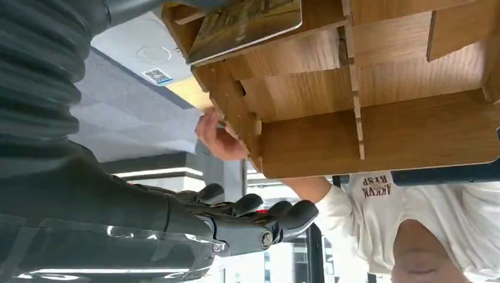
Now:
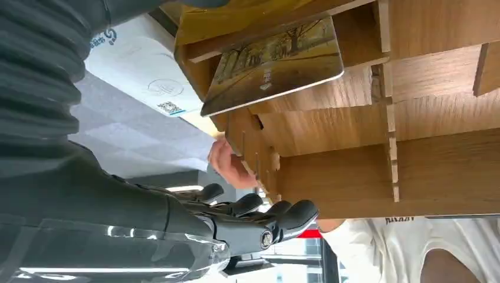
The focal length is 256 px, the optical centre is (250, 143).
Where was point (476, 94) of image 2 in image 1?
[428, 60]
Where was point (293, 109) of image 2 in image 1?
[272, 74]
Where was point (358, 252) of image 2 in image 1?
[338, 223]
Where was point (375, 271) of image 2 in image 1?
[353, 241]
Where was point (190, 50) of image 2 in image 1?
[176, 12]
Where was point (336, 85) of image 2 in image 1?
[308, 48]
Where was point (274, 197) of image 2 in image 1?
[256, 160]
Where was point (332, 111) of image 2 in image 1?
[308, 76]
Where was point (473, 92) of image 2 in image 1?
[426, 58]
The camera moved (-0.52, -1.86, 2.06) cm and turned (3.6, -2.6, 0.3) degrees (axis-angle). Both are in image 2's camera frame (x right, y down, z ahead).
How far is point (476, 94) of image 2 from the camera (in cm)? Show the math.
In image 1: (428, 60)
Lens distortion: small
Without the rotation = (428, 60) rotated by (-3.6, 2.6, -0.3) degrees = (442, 74)
Parallax in x = 442 - 476 = -34 px
Pixels from centre = 442 - 250 = 192 px
Depth = (focal length * move right - pixels from centre * move ahead) / parallax = (256 * (-0.52) - 192 * 2.06) / (-34) = (-133.12 - 395.52) / (-34) = -528.64 / (-34) = 15.5 cm
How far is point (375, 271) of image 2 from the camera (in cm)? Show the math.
In image 1: (353, 241)
Lens distortion: small
Without the rotation = (353, 241) rotated by (-3.6, 2.6, -0.3) degrees = (370, 262)
Parallax in y = 262 - 271 = -9 px, too small to triangulate
Depth by eye: about 70.2 cm
